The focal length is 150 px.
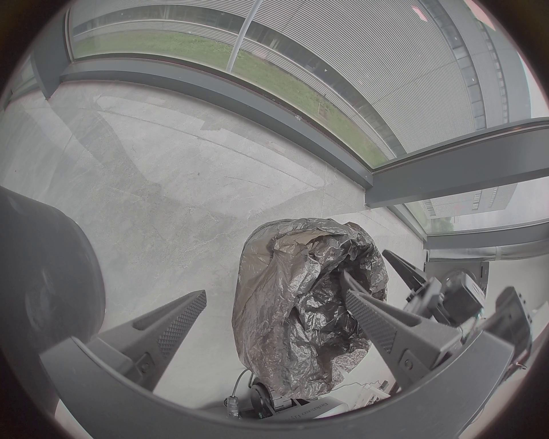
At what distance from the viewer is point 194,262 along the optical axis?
0.289m

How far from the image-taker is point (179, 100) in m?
0.290

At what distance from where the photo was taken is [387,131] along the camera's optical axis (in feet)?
1.256

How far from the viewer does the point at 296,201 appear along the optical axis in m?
0.430

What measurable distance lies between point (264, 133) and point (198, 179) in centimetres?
23.4

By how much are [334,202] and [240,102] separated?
0.440m

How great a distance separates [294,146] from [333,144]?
0.155 m

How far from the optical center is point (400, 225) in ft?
2.717

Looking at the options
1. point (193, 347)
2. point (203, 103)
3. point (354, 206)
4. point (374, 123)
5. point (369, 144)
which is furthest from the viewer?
point (354, 206)

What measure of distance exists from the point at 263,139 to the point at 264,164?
83 mm

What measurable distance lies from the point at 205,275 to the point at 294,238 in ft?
0.855

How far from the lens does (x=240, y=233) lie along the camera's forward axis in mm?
344

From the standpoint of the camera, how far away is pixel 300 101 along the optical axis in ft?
1.225

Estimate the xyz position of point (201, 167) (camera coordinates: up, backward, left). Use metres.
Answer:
(0.124, -0.314, 0.172)

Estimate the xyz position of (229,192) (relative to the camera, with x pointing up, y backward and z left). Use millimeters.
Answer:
(66, -342, 107)

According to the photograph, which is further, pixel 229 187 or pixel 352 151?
pixel 352 151

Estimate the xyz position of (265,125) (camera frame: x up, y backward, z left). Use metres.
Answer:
(0.286, -0.399, 0.027)

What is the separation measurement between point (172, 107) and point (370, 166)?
76.1cm

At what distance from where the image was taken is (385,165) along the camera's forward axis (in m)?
0.535

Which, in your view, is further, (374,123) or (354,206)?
(354,206)

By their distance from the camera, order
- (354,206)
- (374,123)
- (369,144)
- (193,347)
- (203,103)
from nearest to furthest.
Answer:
(193,347), (203,103), (374,123), (369,144), (354,206)

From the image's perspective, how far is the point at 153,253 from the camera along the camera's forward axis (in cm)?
25.0

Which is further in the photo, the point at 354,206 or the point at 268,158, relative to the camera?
the point at 354,206
